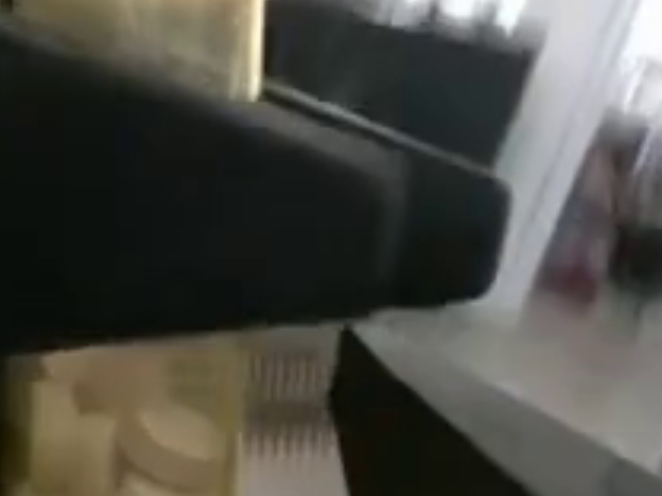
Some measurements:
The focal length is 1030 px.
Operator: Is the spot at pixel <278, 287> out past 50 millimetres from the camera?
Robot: Yep
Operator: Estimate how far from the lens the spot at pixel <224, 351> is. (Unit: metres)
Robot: 0.095
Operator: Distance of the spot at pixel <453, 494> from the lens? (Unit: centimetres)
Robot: 8.4
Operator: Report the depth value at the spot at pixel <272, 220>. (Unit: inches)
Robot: 3.4
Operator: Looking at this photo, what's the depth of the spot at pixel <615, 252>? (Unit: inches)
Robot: 170.0
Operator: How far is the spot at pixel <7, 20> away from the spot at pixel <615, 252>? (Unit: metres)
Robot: 4.363
